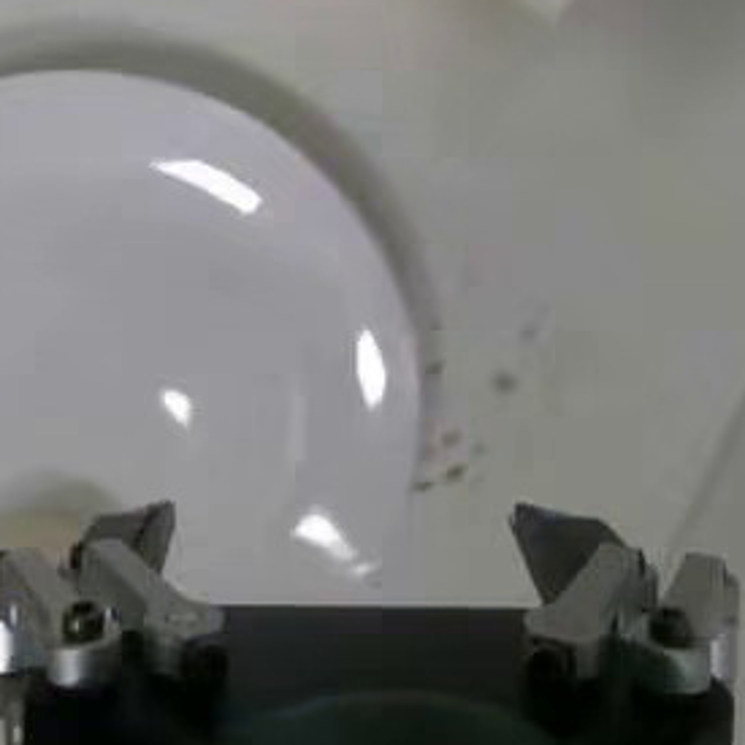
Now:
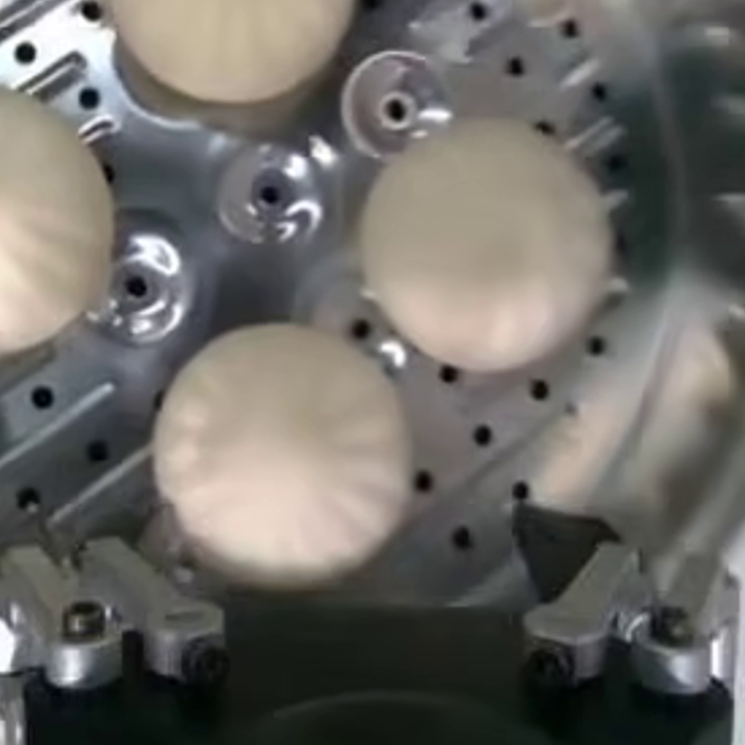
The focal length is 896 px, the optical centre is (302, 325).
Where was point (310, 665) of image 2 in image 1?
on the gripper
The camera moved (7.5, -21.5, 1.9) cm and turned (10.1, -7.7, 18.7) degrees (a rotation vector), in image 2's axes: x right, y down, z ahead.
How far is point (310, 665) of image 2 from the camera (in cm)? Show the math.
Same point in image 1: it moves with the camera, so can't triangulate
Estimated depth: about 15.4 cm
